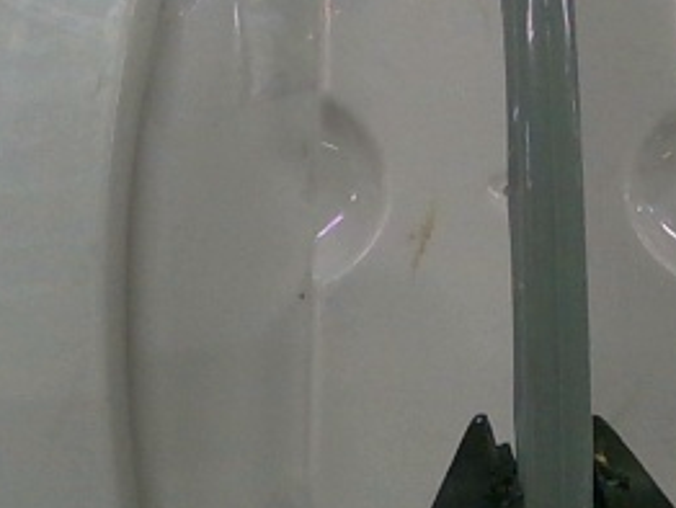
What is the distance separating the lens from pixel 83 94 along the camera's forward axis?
0.444ft

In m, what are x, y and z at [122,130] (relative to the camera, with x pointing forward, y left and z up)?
(0.135, 0.027, 0.016)

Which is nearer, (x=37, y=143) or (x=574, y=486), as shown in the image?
(x=574, y=486)

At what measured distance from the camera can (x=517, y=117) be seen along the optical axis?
0.088 metres

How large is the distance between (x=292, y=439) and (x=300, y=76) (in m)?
0.047

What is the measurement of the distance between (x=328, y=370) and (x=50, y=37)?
0.056m

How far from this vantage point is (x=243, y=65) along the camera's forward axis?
0.450 feet

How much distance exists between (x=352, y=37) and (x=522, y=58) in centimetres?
5.3

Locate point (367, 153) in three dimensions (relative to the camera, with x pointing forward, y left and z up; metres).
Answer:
(0.135, -0.004, 0.013)

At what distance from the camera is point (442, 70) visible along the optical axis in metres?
0.135

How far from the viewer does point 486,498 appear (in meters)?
0.084

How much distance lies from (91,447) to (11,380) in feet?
0.042

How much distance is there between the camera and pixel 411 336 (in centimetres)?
13.0

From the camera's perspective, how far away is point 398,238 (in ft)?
0.434

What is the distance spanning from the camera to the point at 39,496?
12.8cm

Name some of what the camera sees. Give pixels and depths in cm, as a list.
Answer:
- handle (535, 101): 8.7 cm
